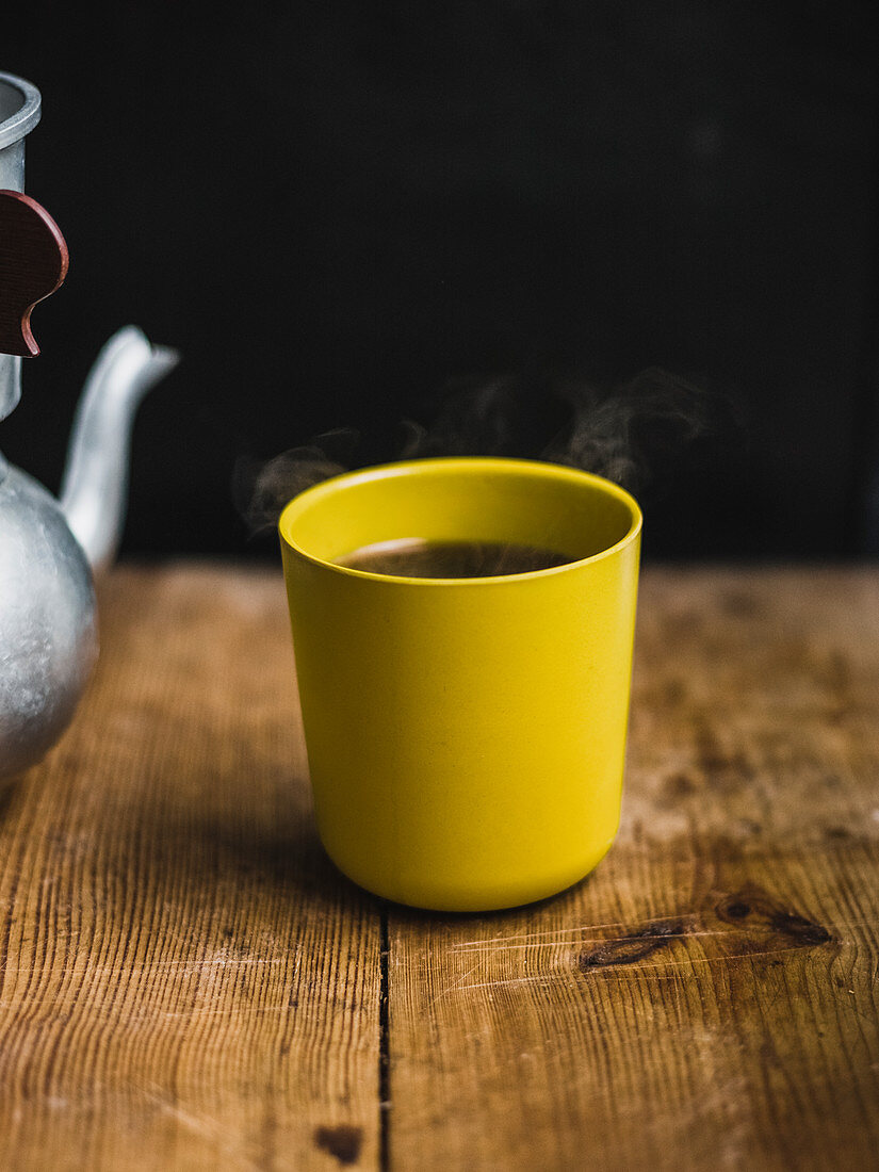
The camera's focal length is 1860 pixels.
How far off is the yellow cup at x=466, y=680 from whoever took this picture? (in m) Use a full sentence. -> The yellow cup at x=466, y=680 sits 0.396 meters from the camera.
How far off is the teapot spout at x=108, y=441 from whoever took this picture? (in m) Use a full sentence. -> The teapot spout at x=108, y=441 sits 0.494 meters from the camera.
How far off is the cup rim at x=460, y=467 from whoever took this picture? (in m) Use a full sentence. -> The cup rim at x=460, y=467 sits 0.448 meters from the camera.
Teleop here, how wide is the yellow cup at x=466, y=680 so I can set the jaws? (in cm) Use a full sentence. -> To fit around the yellow cup at x=466, y=680, the fingers should spread 7.2 centimeters.
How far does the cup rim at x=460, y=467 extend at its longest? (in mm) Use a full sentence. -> Based on the photo, the length of the cup rim at x=460, y=467 is estimated at 84 millimeters.
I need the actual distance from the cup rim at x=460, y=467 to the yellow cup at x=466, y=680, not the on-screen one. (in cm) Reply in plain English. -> Straight-line distance, the cup rim at x=460, y=467 to the yellow cup at x=466, y=680: 7.2 centimeters.
